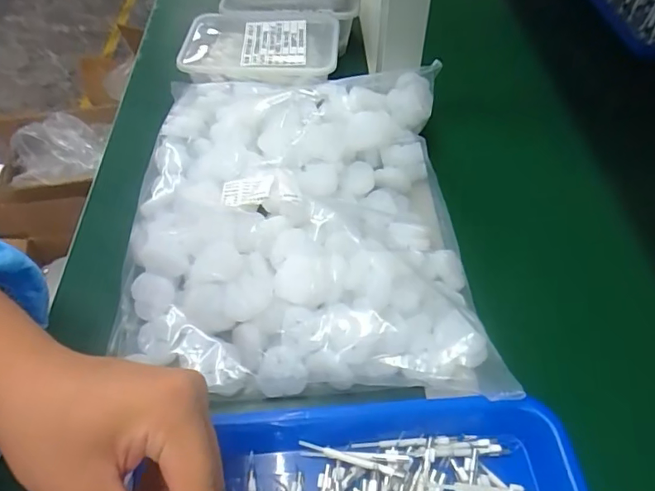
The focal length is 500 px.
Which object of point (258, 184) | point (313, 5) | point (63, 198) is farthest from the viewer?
point (63, 198)

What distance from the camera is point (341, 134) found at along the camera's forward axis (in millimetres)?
464

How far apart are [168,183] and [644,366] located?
24.44 inches

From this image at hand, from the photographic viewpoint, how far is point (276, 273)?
38.7cm

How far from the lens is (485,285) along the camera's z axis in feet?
2.239

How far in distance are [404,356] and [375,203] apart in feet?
0.531

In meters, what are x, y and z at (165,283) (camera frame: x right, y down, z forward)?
(-0.127, 0.030, 0.386)

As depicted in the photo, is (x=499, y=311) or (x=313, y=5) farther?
(x=499, y=311)

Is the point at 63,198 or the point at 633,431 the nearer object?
the point at 633,431

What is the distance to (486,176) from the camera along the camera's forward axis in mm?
614

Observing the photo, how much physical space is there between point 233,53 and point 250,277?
0.978 feet

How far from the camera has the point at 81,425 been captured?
0.215 meters

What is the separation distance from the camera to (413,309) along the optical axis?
0.384 metres

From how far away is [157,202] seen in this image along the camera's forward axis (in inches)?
17.07

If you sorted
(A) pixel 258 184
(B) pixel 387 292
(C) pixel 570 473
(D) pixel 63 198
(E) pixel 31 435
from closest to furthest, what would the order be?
(E) pixel 31 435
(C) pixel 570 473
(B) pixel 387 292
(A) pixel 258 184
(D) pixel 63 198

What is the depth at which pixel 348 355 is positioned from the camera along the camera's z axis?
35.6cm

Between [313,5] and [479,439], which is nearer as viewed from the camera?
[479,439]

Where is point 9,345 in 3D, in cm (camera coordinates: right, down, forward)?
(-15.9, 5.0, 24.5)

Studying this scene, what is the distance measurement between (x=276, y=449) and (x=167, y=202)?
23.0cm

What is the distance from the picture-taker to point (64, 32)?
1685mm

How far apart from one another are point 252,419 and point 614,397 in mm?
561

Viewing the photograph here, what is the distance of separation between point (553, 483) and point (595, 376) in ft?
1.345

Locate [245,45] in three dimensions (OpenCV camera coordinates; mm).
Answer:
(-92, -224, 552)
